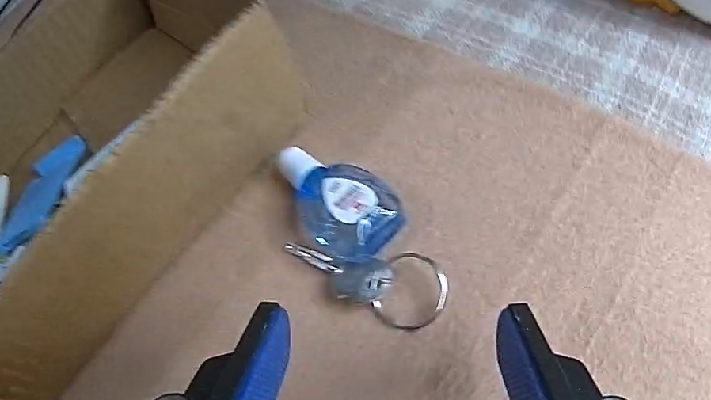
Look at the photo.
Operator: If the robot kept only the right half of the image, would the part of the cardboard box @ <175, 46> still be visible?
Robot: no
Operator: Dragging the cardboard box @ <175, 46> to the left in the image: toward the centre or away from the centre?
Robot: away from the centre
